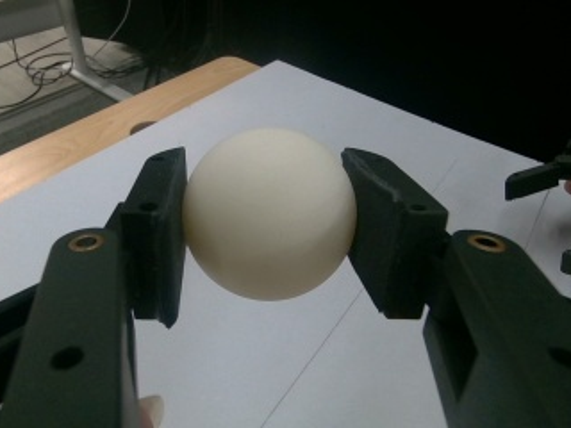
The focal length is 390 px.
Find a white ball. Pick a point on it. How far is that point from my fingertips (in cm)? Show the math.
Where the fingertips would meet: at (255, 197), depth ≈ 10.8 cm
White ball: at (268, 198), depth ≈ 9.6 cm
Ahead = object depth − fingertip depth = 9.6 − 10.8 = -1.2 cm
Right of the fingertips ≈ 0.3 cm
Down from the fingertips ≈ 0.1 cm
Straight-line distance = √(ahead² + right² + down²) = √((-1.2)² + 0.3² + 0.1²) = 1.2 cm
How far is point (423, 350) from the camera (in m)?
0.275
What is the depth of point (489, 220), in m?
0.379
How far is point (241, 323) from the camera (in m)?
0.281
